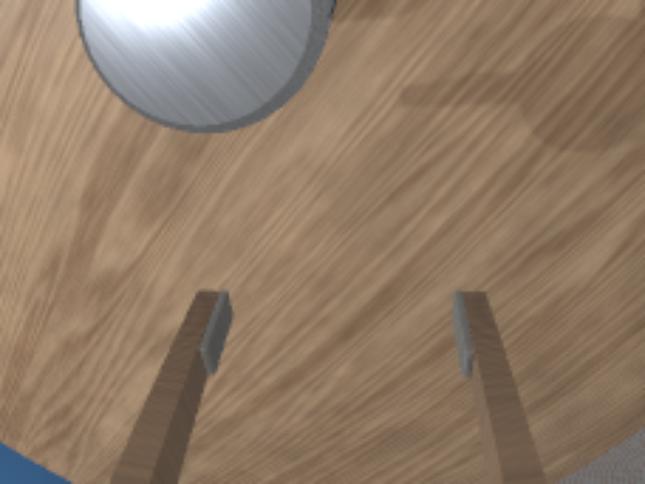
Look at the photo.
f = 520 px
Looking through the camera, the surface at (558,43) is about 21.8 centimeters away.
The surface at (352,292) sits 31.7 centimeters from the camera.
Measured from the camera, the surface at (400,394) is 37.6 centimeters away.
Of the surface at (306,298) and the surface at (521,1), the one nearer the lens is the surface at (521,1).
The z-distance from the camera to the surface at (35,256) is 32.4 centimeters.
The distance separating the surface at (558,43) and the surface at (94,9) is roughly 20.6 centimeters.
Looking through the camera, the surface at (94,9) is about 10.9 centimeters away.
